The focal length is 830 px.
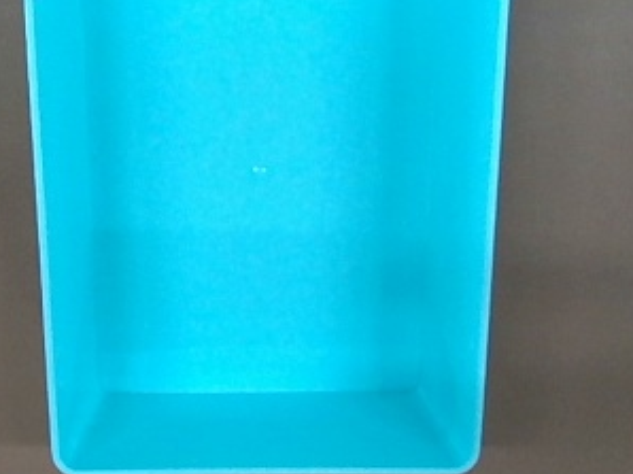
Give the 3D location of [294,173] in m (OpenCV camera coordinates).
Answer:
(-0.014, -0.037, 0.485)

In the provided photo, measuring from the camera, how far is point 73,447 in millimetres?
416

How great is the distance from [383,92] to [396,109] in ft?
0.040

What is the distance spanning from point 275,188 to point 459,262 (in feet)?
0.388

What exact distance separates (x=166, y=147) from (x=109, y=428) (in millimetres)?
164

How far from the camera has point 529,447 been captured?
530 millimetres

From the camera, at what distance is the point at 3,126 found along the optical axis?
0.450 meters

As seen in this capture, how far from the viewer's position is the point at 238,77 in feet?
1.541

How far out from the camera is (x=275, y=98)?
47.5 centimetres

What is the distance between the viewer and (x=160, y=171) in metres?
0.473

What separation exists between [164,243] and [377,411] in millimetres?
159

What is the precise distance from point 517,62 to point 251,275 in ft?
0.637

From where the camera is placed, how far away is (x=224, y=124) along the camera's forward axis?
1.554 feet

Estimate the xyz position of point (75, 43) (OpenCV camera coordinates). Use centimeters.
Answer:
(-13.1, -10.6, 43.8)

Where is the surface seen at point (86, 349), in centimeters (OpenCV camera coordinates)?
(-13.1, 6.4, 45.3)

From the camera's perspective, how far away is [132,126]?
46.5 centimetres

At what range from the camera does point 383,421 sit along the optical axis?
1.534 feet

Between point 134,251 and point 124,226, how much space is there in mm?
17
